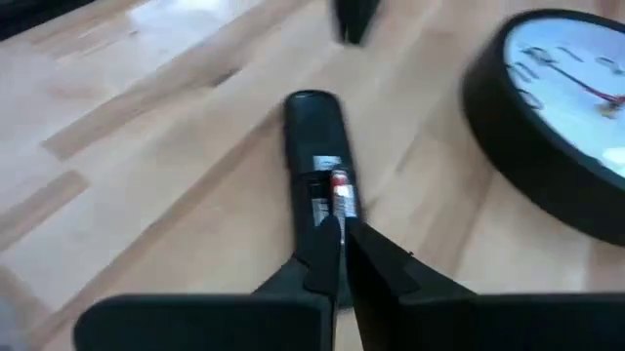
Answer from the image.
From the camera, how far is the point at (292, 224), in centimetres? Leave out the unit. 18.0
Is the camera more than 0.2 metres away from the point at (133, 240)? No.
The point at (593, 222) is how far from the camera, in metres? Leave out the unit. 0.191
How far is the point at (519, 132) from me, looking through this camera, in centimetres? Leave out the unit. 19.9
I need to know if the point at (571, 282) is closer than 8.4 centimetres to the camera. No.
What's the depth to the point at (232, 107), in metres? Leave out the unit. 0.223
